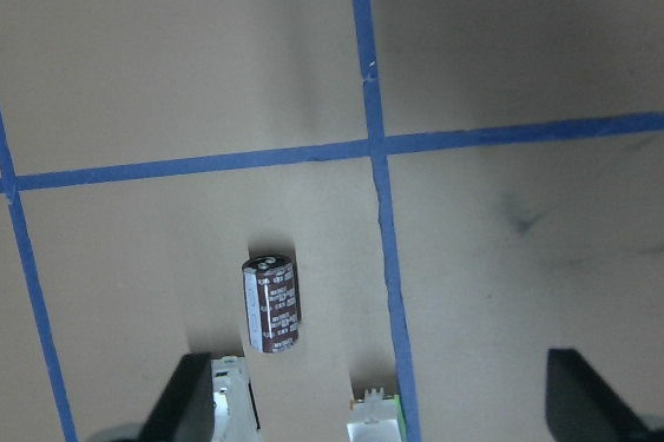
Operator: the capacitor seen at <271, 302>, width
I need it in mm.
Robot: I'd estimate 33 mm.
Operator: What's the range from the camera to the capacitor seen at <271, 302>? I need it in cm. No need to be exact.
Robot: 31 cm.
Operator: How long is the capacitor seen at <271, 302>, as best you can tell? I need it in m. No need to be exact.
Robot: Roughly 0.06 m at its longest.
